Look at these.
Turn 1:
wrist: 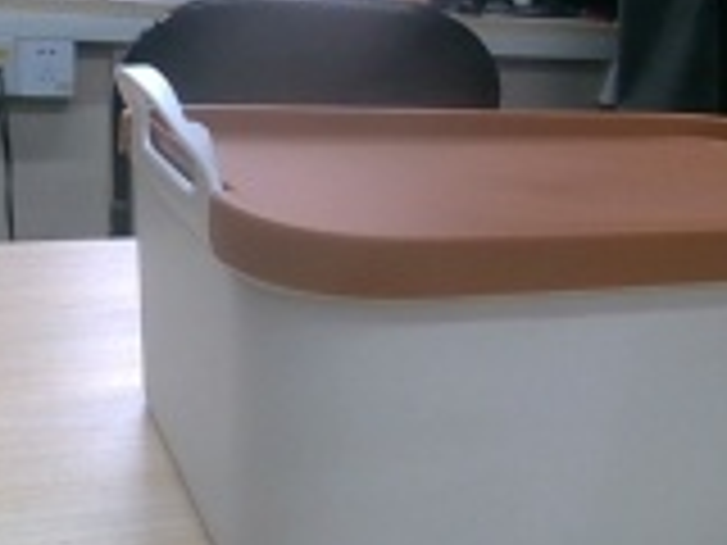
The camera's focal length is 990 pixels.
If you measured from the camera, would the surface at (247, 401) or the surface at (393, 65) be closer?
The surface at (247, 401).
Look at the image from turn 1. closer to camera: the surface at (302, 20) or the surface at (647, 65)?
The surface at (302, 20).
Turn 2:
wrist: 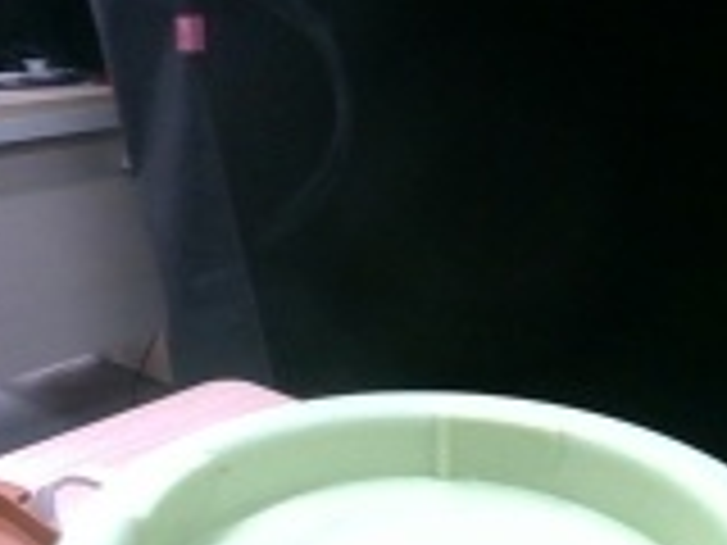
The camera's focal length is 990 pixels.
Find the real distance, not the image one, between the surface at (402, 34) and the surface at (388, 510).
140.2 centimeters.
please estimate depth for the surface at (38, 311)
176.3 centimeters.
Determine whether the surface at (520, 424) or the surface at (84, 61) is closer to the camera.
The surface at (520, 424).
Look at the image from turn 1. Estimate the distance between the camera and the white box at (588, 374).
22.7 centimeters.
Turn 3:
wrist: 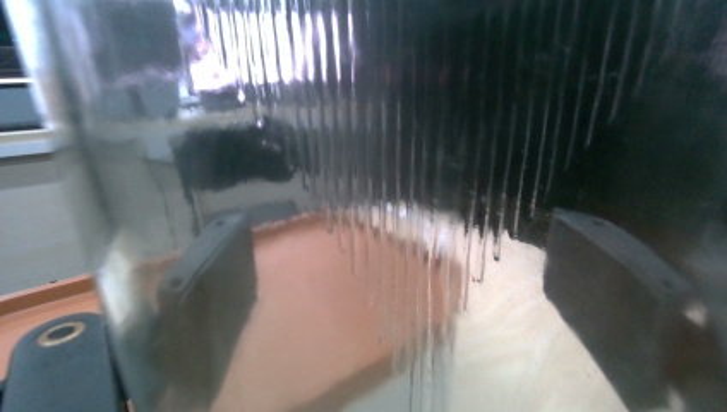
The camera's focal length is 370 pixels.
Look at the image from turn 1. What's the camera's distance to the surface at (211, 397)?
24.2 centimeters.
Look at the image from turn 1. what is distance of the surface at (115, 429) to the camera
32.8 centimeters.
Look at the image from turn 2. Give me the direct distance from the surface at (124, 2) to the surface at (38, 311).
61.9 centimeters.
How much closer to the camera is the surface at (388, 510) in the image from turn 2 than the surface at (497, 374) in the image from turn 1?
9.4 centimeters.
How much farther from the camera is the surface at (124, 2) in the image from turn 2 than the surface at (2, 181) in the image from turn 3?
35.1 centimeters.
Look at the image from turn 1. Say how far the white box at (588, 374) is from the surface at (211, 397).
9.0 centimeters.
